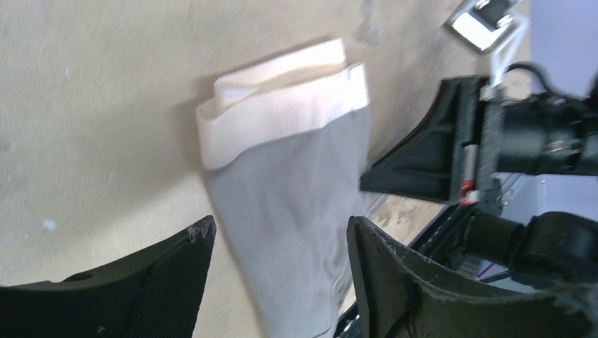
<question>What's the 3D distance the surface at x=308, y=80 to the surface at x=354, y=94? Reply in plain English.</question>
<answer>From the surface at x=308, y=80 to the surface at x=354, y=94 it is 4.1 cm.</answer>
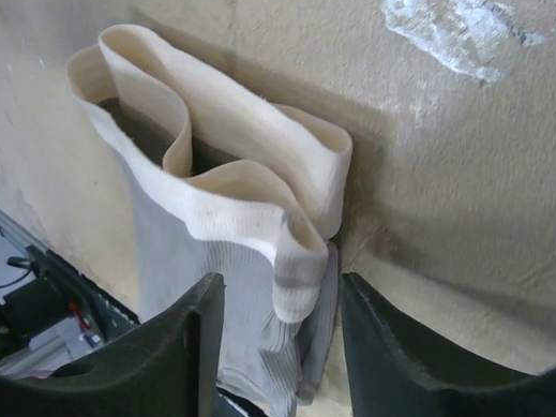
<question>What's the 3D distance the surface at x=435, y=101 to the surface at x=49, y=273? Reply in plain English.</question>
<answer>From the surface at x=435, y=101 to the surface at x=49, y=273 it is 57.3 cm.</answer>
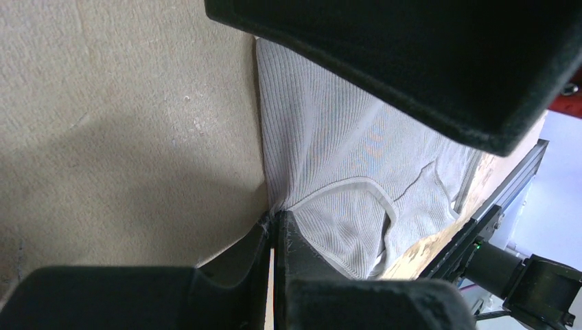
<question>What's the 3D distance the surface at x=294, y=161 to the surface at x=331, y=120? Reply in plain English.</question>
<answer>From the surface at x=294, y=161 to the surface at x=331, y=120 it is 3.0 cm.</answer>
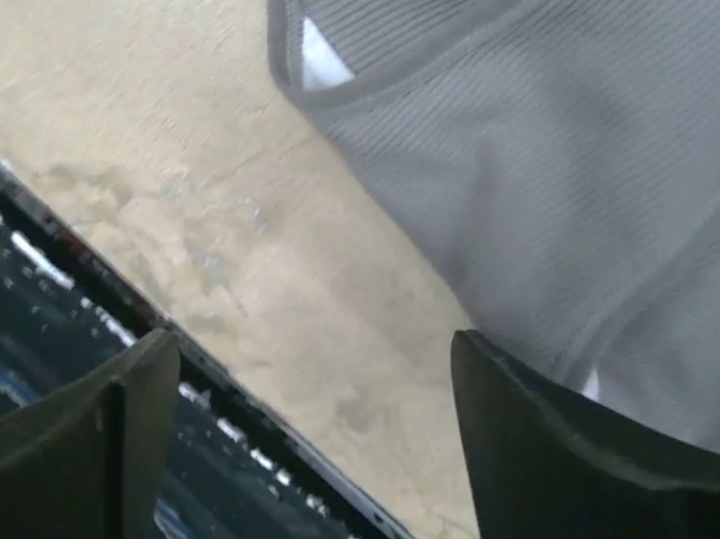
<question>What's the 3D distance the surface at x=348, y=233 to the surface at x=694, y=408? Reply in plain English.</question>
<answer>From the surface at x=348, y=233 to the surface at x=694, y=408 it is 10.5 cm.</answer>
